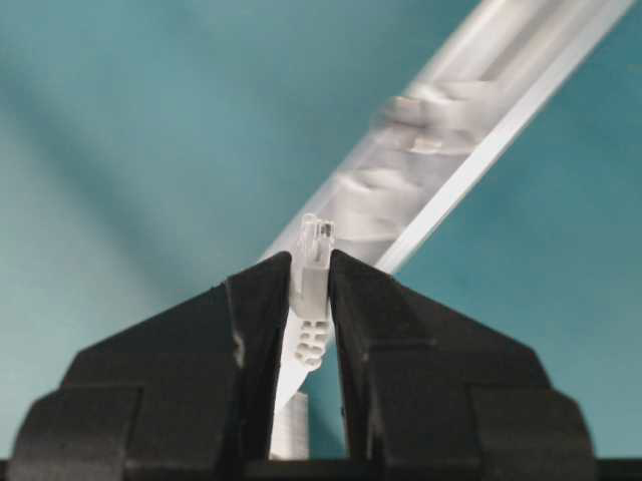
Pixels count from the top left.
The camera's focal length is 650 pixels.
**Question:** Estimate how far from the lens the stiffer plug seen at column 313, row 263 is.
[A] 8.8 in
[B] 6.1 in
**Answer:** B

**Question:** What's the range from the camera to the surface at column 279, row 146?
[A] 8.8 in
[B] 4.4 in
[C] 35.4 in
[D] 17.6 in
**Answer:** A

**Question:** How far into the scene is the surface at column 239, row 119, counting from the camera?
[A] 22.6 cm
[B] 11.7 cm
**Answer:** A

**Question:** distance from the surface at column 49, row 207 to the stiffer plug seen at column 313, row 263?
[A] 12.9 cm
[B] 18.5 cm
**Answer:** A

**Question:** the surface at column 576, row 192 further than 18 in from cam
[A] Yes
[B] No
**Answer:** B

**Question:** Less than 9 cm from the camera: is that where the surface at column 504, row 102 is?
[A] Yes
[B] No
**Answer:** B

